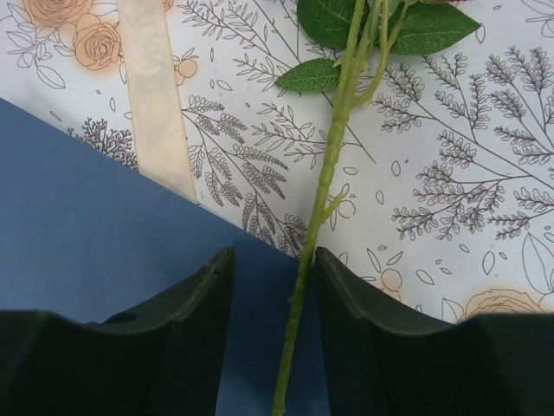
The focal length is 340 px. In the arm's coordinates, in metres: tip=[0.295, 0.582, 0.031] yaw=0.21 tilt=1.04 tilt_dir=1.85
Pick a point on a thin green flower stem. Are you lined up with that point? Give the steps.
Thin green flower stem: at (341, 113)
Going straight down, the gripper lands at: (275, 255)
Error right in the picture: about 0.030 m
Error up in the picture: about 0.063 m
Picture right, in the arm's axes = (cos(yaw), sin(yaw)) = (cos(0.21), sin(0.21)) = (0.978, 0.208)
Picture up, in the arm's axes = (-sin(yaw), cos(yaw)) = (-0.208, 0.978)
Move = error right * picture right + error up * picture up = 0.030 * (0.978, 0.208) + 0.063 * (-0.208, 0.978) = (0.016, 0.068) m
Goal = tip + move = (0.295, 0.582) + (0.016, 0.068) = (0.311, 0.650) m
Distance to move = sqrt(0.016^2 + 0.068^2) = 0.070 m
Lined up (within 0.02 m)? 0.070 >= 0.02, so no
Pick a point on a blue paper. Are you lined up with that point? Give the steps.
Blue paper: at (97, 238)
Going straight down, the gripper lands at: (275, 255)
Error right in the picture: about -0.083 m
Error up in the picture: about 0.008 m
Picture right, in the arm's axes = (cos(yaw), sin(yaw)) = (cos(0.21), sin(0.21)) = (0.978, 0.208)
Picture up, in the arm's axes = (-sin(yaw), cos(yaw)) = (-0.208, 0.978)
Move = error right * picture right + error up * picture up = -0.083 * (0.978, 0.208) + 0.008 * (-0.208, 0.978) = (-0.083, -0.009) m
Goal = tip + move = (0.295, 0.582) + (-0.083, -0.009) = (0.212, 0.573) m
Distance to move = sqrt((-0.083)^2 + (-0.009)^2) = 0.083 m
Lined up (within 0.02 m)? 0.083 >= 0.02, so no
